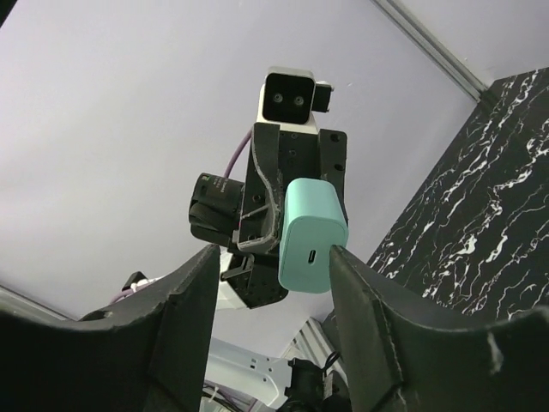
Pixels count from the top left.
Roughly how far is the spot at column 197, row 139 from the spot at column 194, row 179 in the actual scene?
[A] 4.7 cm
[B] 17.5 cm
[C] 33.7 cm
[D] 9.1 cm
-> D
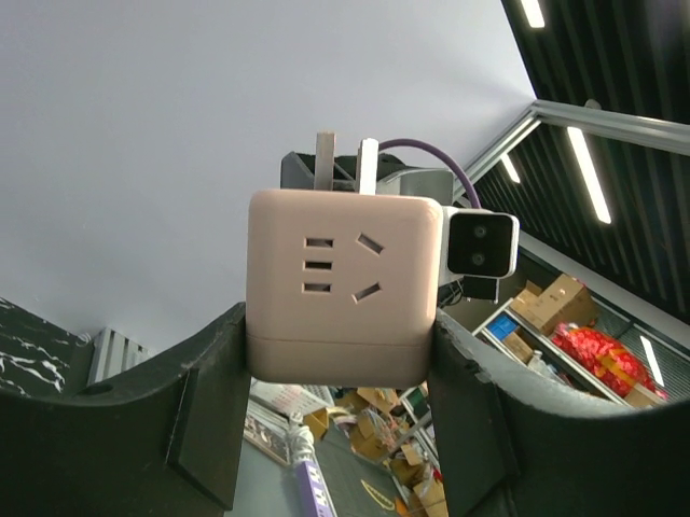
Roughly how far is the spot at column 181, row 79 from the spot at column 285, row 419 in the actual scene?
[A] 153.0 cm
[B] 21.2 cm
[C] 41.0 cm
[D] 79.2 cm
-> D
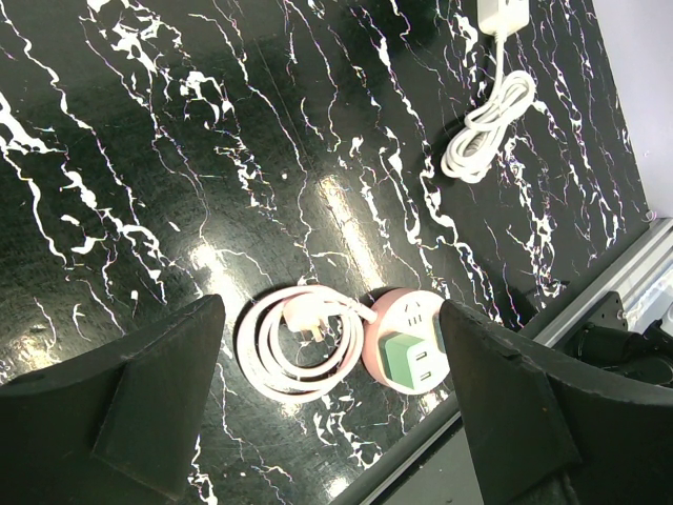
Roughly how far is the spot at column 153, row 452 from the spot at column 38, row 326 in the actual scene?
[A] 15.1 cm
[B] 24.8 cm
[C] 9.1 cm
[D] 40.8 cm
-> B
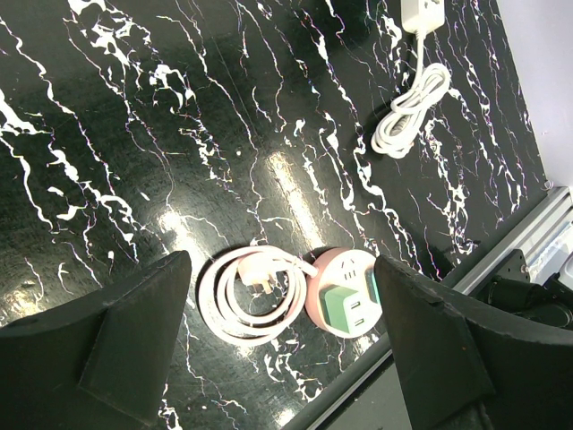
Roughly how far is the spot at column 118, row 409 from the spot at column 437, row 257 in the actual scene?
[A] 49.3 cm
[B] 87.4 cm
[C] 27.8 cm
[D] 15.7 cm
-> A
